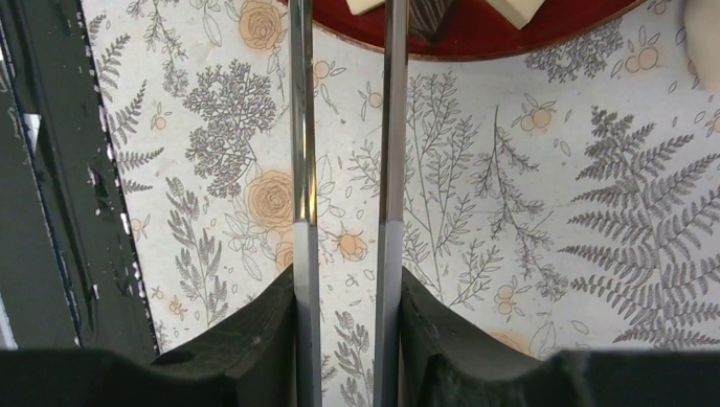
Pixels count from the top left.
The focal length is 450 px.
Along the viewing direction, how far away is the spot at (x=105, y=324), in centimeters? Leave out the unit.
32.4
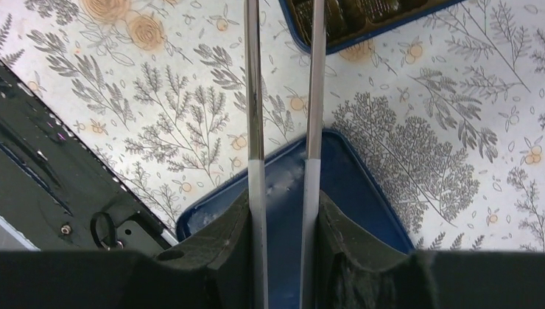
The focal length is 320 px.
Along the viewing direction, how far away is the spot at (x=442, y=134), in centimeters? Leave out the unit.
27.1
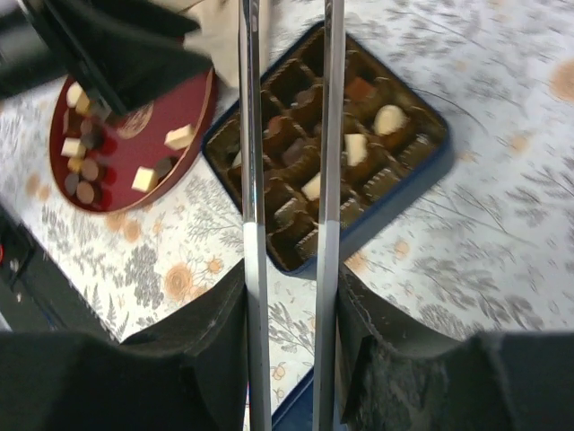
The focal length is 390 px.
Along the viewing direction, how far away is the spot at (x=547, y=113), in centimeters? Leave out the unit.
31.5
